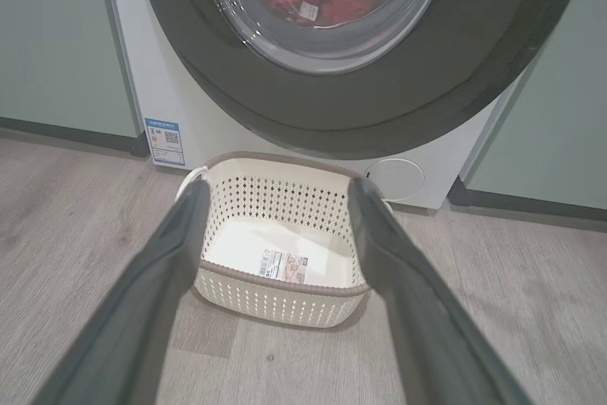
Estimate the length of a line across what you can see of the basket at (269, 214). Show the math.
Physical span ≈ 27.7 cm
Edges: (262, 154), (283, 322)
Apparent span = √((283 - 262)² + (322 - 154)²) = 169 px
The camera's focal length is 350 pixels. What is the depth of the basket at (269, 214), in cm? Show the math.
Depth = focal length × physical span / apparent span = 350 × 27.7 / 169 = 57.4 cm
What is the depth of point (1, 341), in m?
0.498
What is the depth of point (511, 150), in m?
0.622
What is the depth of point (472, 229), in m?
0.740
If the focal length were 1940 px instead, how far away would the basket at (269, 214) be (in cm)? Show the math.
Depth = focal length × physical span / apparent span = 1940 × 27.7 / 169 = 318.0 cm
